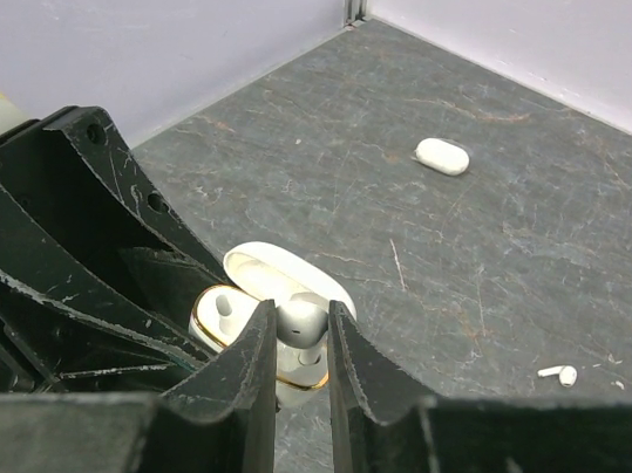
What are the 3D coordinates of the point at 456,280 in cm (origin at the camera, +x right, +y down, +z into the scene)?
(14.8, 4.7, 48.4)

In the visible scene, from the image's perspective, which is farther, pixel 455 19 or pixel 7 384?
pixel 455 19

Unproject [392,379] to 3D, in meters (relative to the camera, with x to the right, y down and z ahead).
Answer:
(0.014, 0.027, 0.084)

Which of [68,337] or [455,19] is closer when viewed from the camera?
[68,337]

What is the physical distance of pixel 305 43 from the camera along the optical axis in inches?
33.61

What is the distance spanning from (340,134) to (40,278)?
532mm

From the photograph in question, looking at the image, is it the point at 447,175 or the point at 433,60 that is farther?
the point at 433,60

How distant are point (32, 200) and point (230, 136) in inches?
19.44

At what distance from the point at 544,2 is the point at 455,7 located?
5.62 inches

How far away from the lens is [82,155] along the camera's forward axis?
16.0cm

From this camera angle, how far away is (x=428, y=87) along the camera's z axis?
2.294ft

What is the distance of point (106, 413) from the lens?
0.107 ft

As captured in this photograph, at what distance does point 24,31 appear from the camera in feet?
1.700

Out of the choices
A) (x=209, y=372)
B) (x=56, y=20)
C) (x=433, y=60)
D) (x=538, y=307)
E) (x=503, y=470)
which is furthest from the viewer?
(x=433, y=60)

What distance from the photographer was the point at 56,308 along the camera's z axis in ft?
0.459

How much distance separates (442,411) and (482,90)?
73.9cm

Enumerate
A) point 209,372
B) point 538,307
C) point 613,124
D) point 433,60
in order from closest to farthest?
point 209,372
point 538,307
point 613,124
point 433,60

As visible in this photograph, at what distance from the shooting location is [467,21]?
2.439ft

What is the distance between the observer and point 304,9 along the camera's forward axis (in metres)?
0.806

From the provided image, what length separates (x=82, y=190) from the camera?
17.0 centimetres

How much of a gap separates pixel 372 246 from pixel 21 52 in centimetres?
46.3

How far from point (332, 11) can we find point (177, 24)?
1.072ft

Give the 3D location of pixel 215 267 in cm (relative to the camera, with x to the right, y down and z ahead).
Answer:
(-3.9, 1.2, 17.6)
